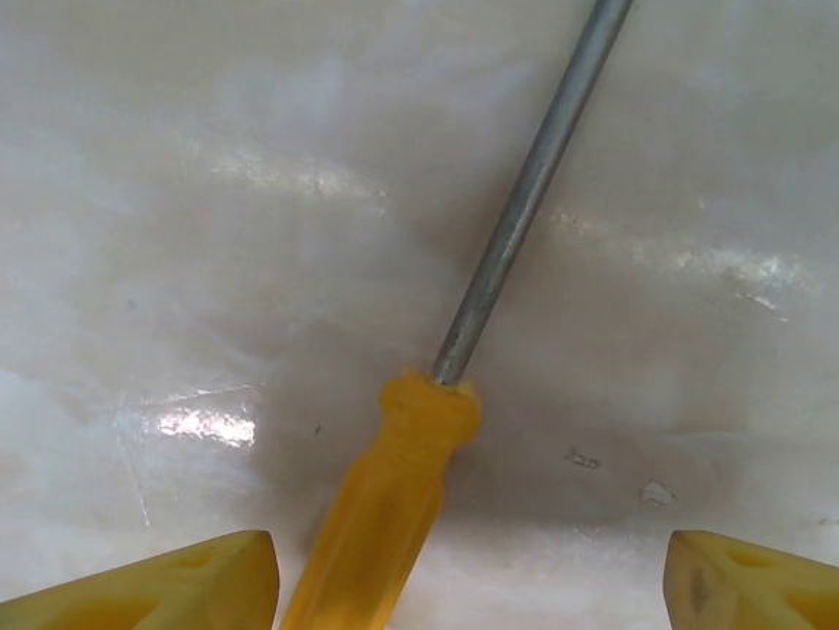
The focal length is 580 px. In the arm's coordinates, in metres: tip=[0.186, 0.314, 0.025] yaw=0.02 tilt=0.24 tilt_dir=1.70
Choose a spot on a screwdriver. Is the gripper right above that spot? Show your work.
Screwdriver: at (383, 497)
Spot straight below the gripper: (473, 502)
Error right in the image ≈ -0.015 m
Error up in the image ≈ 0.007 m
Image right, in the arm's axes = (cos(yaw), sin(yaw)) = (cos(0.02), sin(0.02)) = (1.000, 0.020)
Image up, in the arm's axes = (-sin(yaw), cos(yaw)) = (-0.020, 1.000)
Move = error right * image right + error up * image up = -0.015 * (1.000, 0.020) + 0.007 * (-0.020, 1.000) = (-0.015, 0.007) m
New position = tip + move = (0.186, 0.314) + (-0.015, 0.007) = (0.171, 0.321) m
Distance to move = sqrt((-0.015)^2 + 0.007^2) = 0.017 m
Lined up (within 0.02 m)? 0.017 < 0.02, so yes
